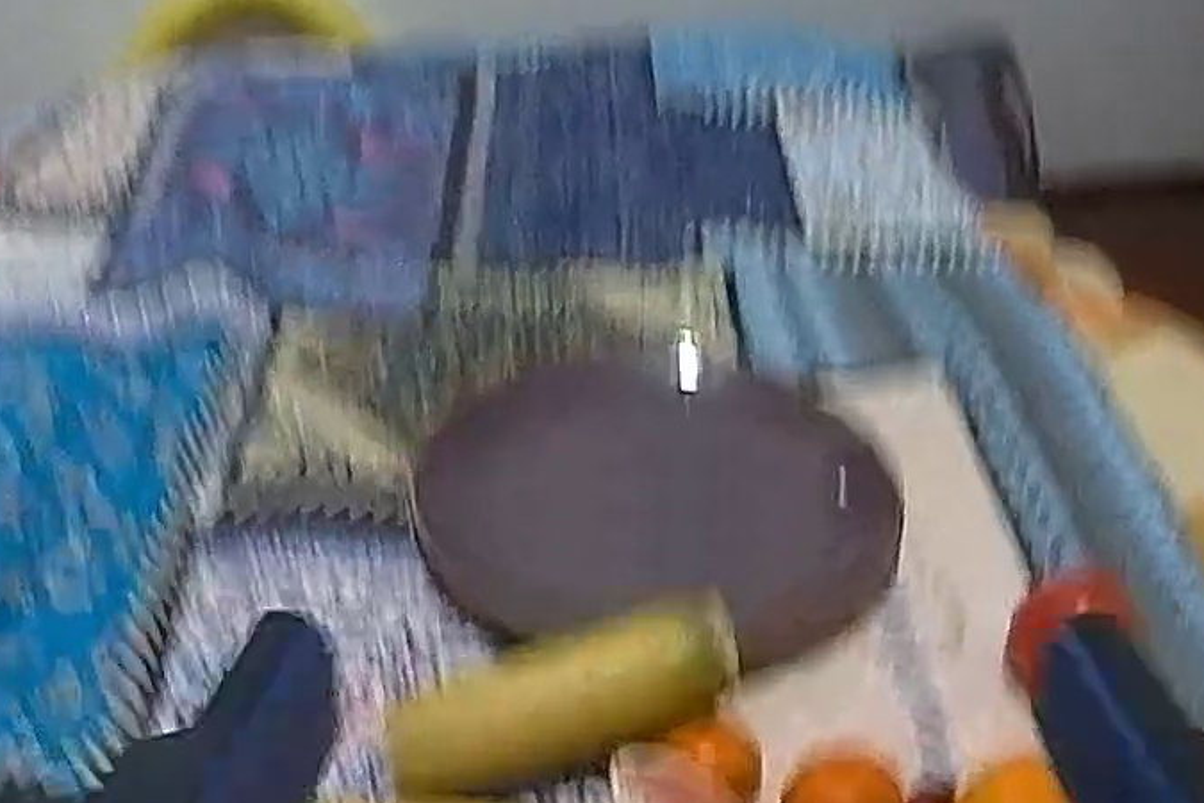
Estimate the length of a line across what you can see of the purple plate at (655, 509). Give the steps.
Real size ~ 19.0 cm
Edges: (414, 480), (899, 540)
Size in pixels = sqrt((899 - 414)**2 + (540 - 480)**2) = 489 px
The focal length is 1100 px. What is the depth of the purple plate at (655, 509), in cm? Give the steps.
Depth = focal length * real size / size in pixels = 1100 * 19.0 / 489 = 42.7 cm
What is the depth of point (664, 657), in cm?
32.1
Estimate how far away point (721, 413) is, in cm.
49.1
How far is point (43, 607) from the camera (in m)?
0.354
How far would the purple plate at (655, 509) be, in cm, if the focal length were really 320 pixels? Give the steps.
Depth = focal length * real size / size in pixels = 320 * 19.0 / 489 = 12.4 cm
